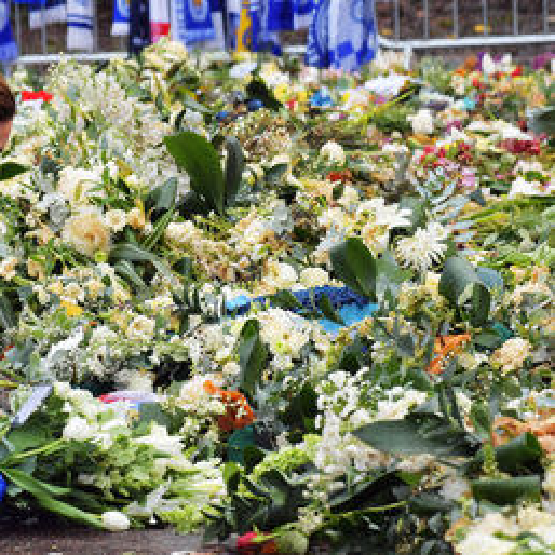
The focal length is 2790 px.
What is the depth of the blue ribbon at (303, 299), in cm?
673.0
